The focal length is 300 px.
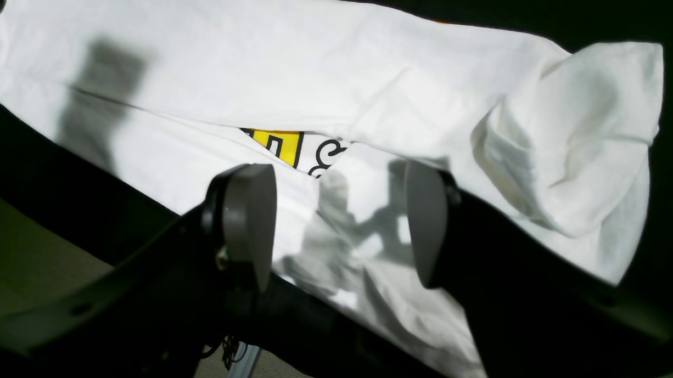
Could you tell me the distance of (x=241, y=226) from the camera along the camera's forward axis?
7.8 centimetres

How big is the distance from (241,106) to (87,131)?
0.424 feet

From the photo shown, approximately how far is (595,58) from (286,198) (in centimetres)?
21.5

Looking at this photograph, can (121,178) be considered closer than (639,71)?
No

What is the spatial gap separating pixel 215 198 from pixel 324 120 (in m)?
0.169

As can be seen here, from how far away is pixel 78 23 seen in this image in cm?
25.5

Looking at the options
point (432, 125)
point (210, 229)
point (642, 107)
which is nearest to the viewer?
point (210, 229)

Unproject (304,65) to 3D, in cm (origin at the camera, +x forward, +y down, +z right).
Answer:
(24.3, -10.0, -2.6)

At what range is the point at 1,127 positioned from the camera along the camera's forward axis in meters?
0.246

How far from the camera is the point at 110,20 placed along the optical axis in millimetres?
254

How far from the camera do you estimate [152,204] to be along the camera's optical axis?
0.776 ft

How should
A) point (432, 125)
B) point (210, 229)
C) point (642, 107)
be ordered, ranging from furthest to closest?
point (432, 125) → point (642, 107) → point (210, 229)

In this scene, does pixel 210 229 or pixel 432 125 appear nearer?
pixel 210 229

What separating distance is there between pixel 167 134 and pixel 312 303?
0.176m

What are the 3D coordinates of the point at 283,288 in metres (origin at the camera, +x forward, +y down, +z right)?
(0.226, 0.074, -0.040)

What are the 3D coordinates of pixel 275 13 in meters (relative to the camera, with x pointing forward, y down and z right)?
(0.248, -0.145, -0.050)

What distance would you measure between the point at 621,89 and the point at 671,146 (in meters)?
0.119

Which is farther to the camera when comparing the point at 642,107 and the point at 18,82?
the point at 18,82

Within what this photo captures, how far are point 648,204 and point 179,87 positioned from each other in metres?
0.375

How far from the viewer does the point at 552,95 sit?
19.1 centimetres

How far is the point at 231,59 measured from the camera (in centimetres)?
24.6

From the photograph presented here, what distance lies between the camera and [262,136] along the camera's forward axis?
0.785 feet

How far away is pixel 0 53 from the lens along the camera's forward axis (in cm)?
25.4
